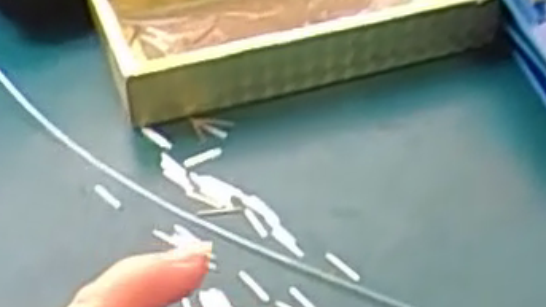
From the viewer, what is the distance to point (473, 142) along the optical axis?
1.286 feet

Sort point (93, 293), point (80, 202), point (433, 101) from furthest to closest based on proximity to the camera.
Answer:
point (433, 101) > point (80, 202) > point (93, 293)

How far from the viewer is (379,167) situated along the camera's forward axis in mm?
384

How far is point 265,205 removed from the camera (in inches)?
14.54

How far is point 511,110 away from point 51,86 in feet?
0.61

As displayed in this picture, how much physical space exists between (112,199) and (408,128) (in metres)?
0.12

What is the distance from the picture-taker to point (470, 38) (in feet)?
1.41

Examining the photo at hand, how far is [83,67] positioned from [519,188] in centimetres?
18.9

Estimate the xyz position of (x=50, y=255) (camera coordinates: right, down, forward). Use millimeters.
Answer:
(-77, 35, 362)

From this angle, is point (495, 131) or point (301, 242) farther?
point (495, 131)

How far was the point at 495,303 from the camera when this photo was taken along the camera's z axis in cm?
33.6

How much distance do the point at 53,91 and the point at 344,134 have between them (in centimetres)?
12.7

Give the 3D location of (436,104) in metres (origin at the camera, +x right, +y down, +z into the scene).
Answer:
(0.064, -0.019, 0.417)

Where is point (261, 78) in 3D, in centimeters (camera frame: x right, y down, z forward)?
(-0.4, -2.9, 41.4)

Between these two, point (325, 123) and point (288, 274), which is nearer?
point (288, 274)

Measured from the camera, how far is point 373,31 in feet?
1.35

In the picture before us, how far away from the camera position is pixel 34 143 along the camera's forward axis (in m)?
0.42

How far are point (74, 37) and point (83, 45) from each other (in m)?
0.01

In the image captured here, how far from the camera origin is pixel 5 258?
36.1 centimetres

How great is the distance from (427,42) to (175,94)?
103 millimetres

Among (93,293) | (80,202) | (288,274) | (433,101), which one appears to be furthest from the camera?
(433,101)

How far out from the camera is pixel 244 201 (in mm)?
373

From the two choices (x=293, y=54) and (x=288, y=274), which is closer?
(x=288, y=274)
